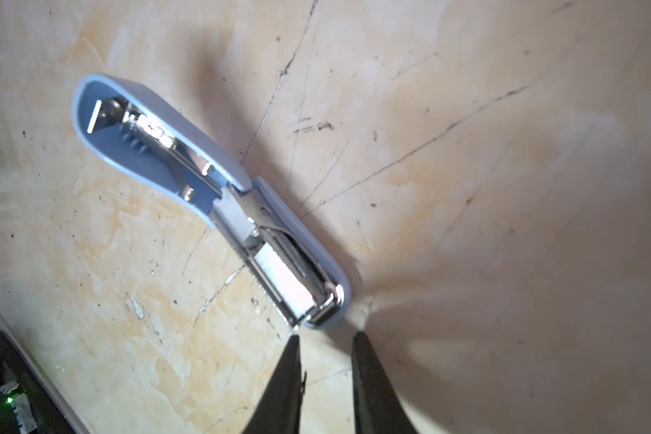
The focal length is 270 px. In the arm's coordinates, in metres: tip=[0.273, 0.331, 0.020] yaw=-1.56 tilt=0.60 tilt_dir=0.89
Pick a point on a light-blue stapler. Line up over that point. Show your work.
Light-blue stapler: at (210, 199)
Going straight down, the gripper lands at: (334, 335)
Gap right in the picture ~ -0.042 m
Gap up in the picture ~ 0.050 m
Picture right, in the arm's axes = (cos(yaw), sin(yaw)) = (cos(-1.56), sin(-1.56)) = (0.011, -1.000)
Picture up, in the arm's axes = (-sin(yaw), cos(yaw)) = (1.000, 0.011)
Move = gap right * picture right + gap up * picture up = -0.042 * (0.011, -1.000) + 0.050 * (1.000, 0.011) = (0.050, 0.043) m
Goal = tip + move = (0.273, 0.331) + (0.050, 0.043) = (0.323, 0.374) m
Distance to move = sqrt(0.050**2 + 0.043**2) = 0.066 m
Lined up to begin with (within 0.02 m)? 0.066 >= 0.02, so no
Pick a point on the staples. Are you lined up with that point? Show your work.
Staples: at (287, 274)
Going straight down, the gripper lands at: (334, 335)
Gap right in the picture ~ -0.011 m
Gap up in the picture ~ 0.026 m
Picture right, in the arm's axes = (cos(yaw), sin(yaw)) = (cos(-1.56), sin(-1.56)) = (0.011, -1.000)
Picture up, in the arm's axes = (-sin(yaw), cos(yaw)) = (1.000, 0.011)
Move = gap right * picture right + gap up * picture up = -0.011 * (0.011, -1.000) + 0.026 * (1.000, 0.011) = (0.026, 0.011) m
Goal = tip + move = (0.273, 0.331) + (0.026, 0.011) = (0.299, 0.342) m
Distance to move = sqrt(0.026**2 + 0.011**2) = 0.028 m
Lined up (within 0.02 m)? 0.028 >= 0.02, so no
